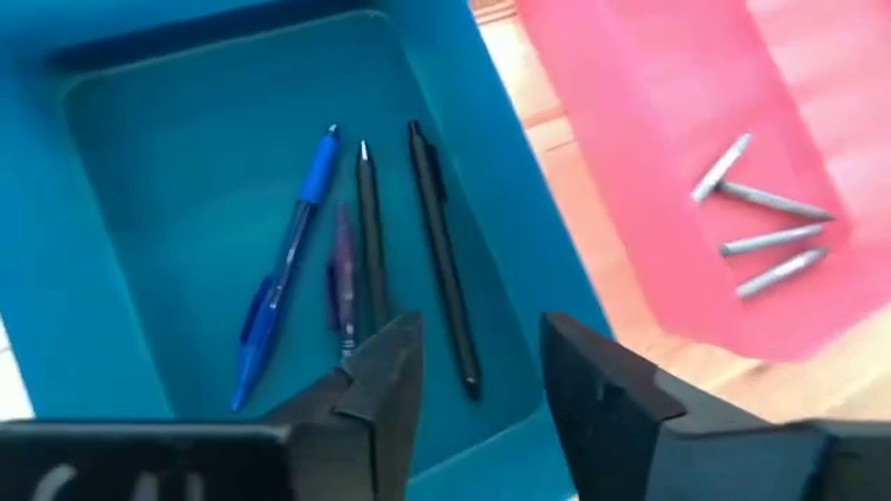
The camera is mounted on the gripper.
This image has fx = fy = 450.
1. Is the target, the shallow rectangular bin @ (153, 209), left or right of where the fingers are?
left
2. Going 70 mm along the direction the fingers point: short of the shallow rectangular bin @ (153, 209) still? Reply YES or NO.
YES.
3. Hey, is the hand aimed at the thin stick-shaped pens @ (371, 228) to within about 20 mm? Reply YES or NO.
NO.
4. how far do I still have to push forward to be even with the thin stick-shaped pens @ (371, 228)
I need it in mm. Roughly is fine. Number only.
122
